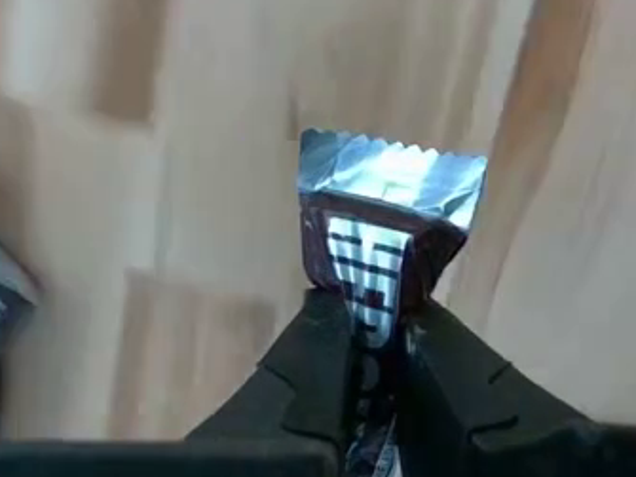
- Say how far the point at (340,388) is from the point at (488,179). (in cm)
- ~10.4 centimetres
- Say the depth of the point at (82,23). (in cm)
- 15.8 centimetres from the camera.
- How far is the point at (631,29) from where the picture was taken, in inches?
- About 5.8 inches.
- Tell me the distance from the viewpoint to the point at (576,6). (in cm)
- Maybe 14.8 centimetres.
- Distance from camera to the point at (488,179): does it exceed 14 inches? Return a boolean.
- false
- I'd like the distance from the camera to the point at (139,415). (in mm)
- Roughly 186 millimetres from the viewpoint.
